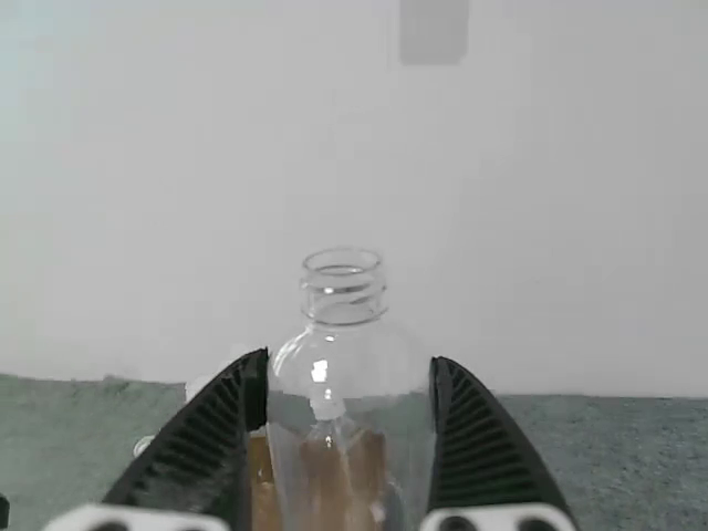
Q: Checking: how far is pixel (249, 73) from my camera right now?
[1] 148 centimetres [2] 25 centimetres [3] 82 centimetres [4] 45 centimetres
A: [4] 45 centimetres
Q: I want to know how far pixel (91, 112) is from the camera.
[1] 23 centimetres [2] 11 centimetres [3] 48 centimetres
A: [3] 48 centimetres
Q: distance camera pixel (441, 261)
[1] 75 centimetres [2] 112 centimetres [3] 50 centimetres [4] 34 centimetres
A: [3] 50 centimetres
Q: Quick one: depth of pixel (23, 466)?
[1] 124 centimetres [2] 50 centimetres [3] 79 centimetres [4] 195 centimetres
A: [2] 50 centimetres
